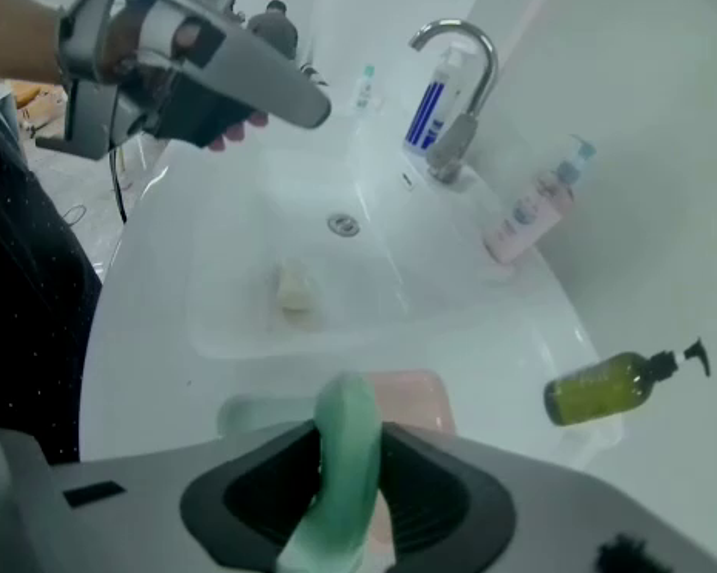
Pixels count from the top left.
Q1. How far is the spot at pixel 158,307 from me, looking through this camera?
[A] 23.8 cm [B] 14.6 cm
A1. [B]

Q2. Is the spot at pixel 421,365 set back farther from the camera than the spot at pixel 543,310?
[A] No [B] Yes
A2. [A]

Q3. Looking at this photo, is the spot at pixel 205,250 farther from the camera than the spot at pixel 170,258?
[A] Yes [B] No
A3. [A]

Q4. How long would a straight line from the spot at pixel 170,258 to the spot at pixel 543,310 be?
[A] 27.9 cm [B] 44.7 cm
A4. [B]

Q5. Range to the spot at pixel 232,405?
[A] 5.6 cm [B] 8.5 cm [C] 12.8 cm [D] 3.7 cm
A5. [C]

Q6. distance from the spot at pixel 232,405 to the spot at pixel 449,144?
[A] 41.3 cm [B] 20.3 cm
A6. [A]

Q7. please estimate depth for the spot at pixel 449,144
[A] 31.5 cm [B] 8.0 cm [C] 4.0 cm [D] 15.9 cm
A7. [A]

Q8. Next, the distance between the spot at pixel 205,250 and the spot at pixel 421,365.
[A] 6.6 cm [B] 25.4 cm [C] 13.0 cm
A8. [B]

